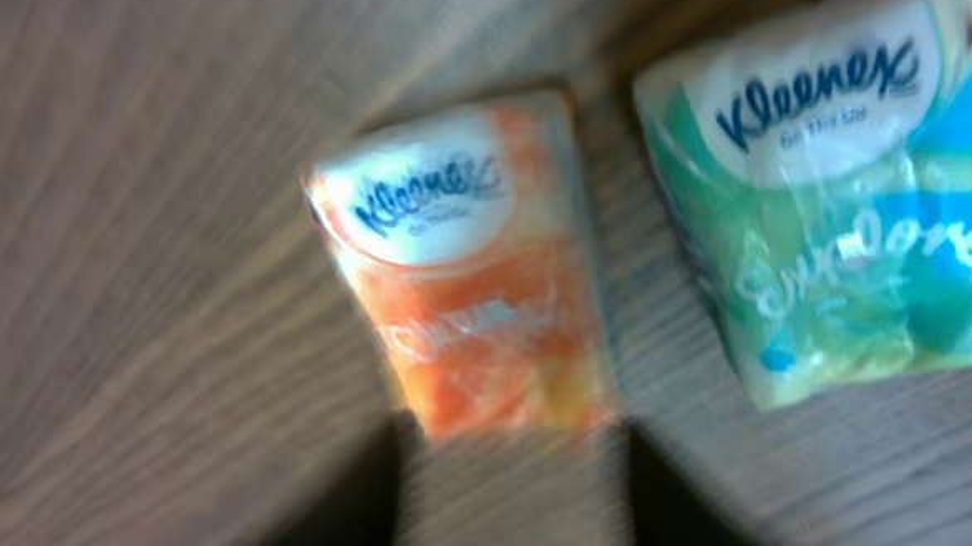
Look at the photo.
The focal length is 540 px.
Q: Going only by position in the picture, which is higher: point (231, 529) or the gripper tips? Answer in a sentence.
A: The gripper tips are higher in the picture.
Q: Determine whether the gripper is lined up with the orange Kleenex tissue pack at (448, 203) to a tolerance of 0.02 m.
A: No
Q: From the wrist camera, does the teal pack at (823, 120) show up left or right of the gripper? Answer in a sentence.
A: For alignment with the teal pack at (823, 120), the direction of travel is right.
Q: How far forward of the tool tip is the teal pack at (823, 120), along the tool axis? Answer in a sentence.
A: The remaining forward travel before the fingers are even with the teal pack at (823, 120) is 1.4 cm.
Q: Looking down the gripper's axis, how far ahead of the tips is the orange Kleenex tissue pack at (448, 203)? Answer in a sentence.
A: Looking down the gripper's axis, the fingertips are behind the orange Kleenex tissue pack at (448, 203) by 2.0 cm.
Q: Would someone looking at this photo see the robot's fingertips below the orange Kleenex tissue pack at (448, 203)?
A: Yes.
